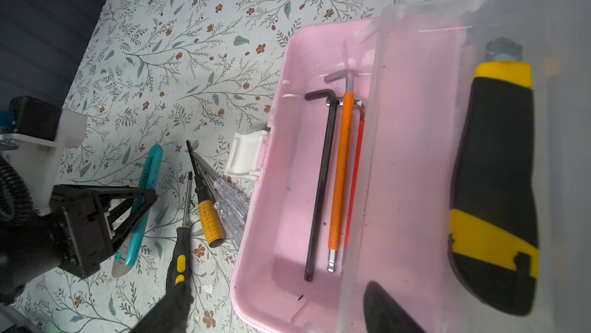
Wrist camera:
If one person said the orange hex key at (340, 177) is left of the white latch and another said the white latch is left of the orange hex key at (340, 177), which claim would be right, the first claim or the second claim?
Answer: The second claim.
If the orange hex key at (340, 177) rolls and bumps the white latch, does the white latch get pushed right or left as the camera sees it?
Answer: Left.
